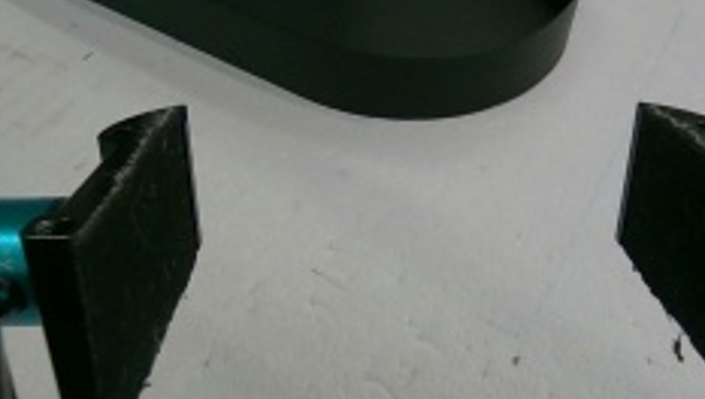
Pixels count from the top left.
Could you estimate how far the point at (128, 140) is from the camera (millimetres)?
96 millimetres
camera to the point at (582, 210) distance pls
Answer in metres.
0.222 metres
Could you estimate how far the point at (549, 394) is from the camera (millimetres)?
179 millimetres
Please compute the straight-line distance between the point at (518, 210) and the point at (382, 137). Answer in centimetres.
5.7 centimetres
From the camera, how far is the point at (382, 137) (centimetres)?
24.5 centimetres
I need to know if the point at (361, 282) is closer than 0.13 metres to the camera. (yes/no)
no
